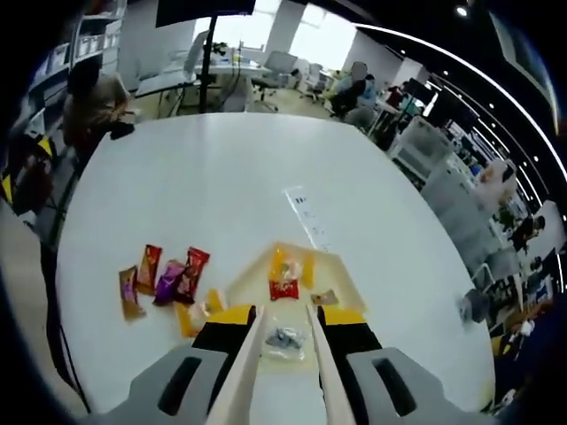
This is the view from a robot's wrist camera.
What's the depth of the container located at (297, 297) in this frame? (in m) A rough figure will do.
About 0.27 m.
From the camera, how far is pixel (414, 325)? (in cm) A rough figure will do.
29 cm.
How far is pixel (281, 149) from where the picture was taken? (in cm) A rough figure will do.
Maybe 54 cm.
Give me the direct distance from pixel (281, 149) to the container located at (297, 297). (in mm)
425 mm or so.
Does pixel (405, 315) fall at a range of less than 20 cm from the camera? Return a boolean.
False
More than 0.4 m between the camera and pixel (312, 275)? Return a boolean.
False
